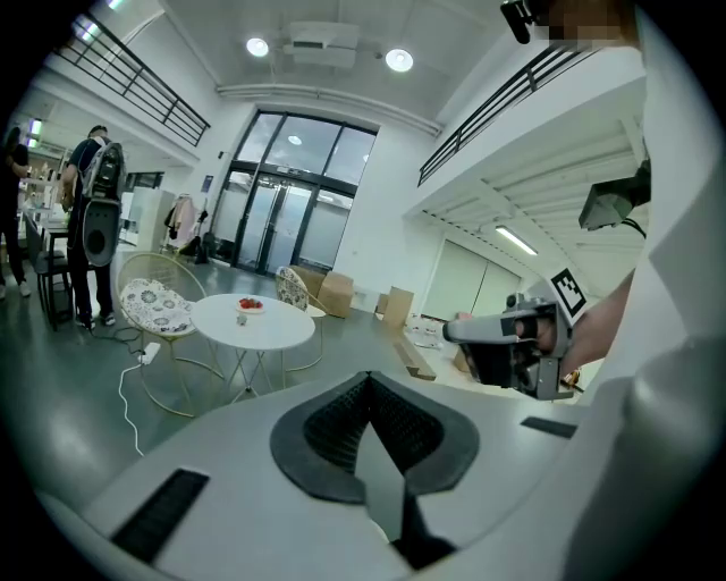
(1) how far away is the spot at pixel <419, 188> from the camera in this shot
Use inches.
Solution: roughly 129.7 inches
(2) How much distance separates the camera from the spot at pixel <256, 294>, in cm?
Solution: roughly 291.1 centimeters
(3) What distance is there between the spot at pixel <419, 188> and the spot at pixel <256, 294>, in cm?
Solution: roughly 394.5 centimeters
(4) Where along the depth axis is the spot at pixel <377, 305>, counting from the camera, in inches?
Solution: roughly 160.9 inches
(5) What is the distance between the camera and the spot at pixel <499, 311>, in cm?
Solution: roughly 475.1 centimeters
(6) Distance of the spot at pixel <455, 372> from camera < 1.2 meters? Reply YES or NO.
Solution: NO
